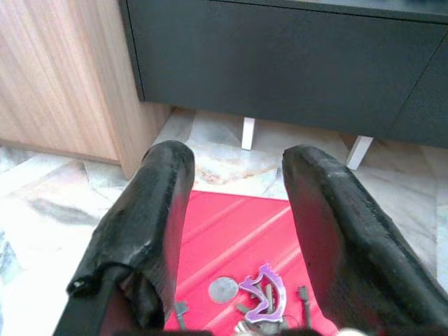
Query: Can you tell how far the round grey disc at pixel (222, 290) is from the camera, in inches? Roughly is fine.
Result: about 12 inches
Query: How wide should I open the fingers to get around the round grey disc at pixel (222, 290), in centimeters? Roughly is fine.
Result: about 3 centimeters
